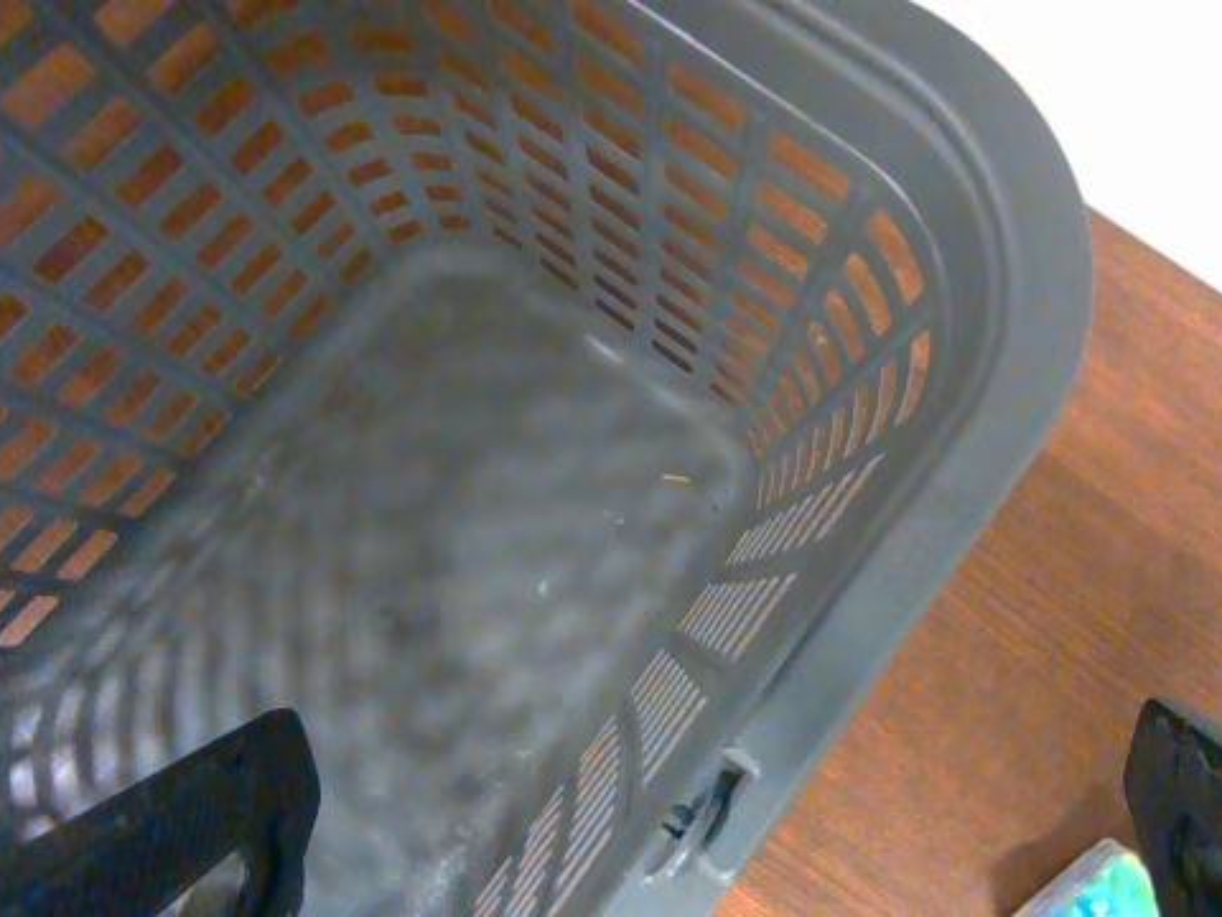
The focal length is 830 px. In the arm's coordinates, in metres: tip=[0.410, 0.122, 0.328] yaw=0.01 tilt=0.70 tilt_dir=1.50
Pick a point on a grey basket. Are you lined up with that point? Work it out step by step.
Grey basket: pixel (502, 329)
Spot straight below the gripper: (702, 719)
Gap right in the picture ~ -0.098 m
Gap up in the picture ~ 0.181 m
Picture right, in the arm's axes = (cos(yaw), sin(yaw)) = (cos(0.01), sin(0.01)) = (1.000, 0.010)
Picture up, in the arm's axes = (-sin(yaw), cos(yaw)) = (-0.010, 1.000)
Move = gap right * picture right + gap up * picture up = -0.098 * (1.000, 0.010) + 0.181 * (-0.010, 1.000) = (-0.100, 0.180) m
New position = tip + move = (0.410, 0.122) + (-0.100, 0.180) = (0.310, 0.302) m
Distance to move = sqrt((-0.100)**2 + 0.180**2) = 0.206 m
Lined up (within 0.02 m)? 0.206 >= 0.02, so no
